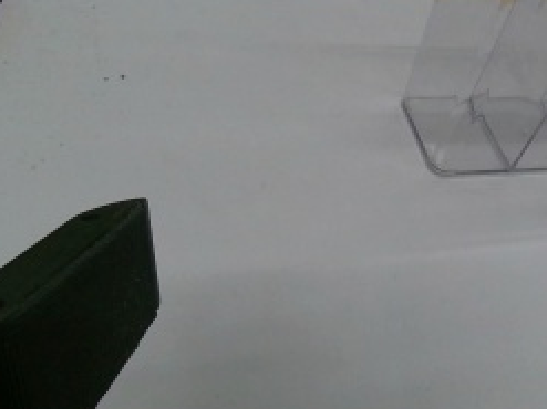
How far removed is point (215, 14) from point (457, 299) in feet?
0.72

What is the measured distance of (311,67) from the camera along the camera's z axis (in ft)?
0.90

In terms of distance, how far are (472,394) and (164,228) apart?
0.13 metres

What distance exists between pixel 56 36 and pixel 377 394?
0.783 feet

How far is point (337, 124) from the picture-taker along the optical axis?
247 millimetres

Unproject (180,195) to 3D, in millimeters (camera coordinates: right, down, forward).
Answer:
(-38, -4, 211)

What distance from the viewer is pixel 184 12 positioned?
298mm

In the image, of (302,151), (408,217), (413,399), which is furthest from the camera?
(302,151)

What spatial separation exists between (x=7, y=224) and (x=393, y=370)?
153mm

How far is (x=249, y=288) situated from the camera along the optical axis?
185mm

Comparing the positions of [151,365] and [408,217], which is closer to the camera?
[151,365]

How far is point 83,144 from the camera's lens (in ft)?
0.74

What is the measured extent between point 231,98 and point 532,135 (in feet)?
0.49

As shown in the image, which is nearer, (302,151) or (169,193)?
(169,193)

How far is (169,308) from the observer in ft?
0.59

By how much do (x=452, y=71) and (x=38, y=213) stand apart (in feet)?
0.59

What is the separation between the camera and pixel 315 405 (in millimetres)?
159

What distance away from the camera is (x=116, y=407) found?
15.7cm

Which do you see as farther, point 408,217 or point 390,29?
point 390,29

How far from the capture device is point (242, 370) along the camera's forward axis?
0.543ft

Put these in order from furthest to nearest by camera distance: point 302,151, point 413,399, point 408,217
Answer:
point 302,151
point 408,217
point 413,399

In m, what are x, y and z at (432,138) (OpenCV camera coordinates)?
(0.079, -0.033, 0.230)

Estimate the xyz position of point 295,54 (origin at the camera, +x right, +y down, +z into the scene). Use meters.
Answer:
(0.014, -0.087, 0.282)
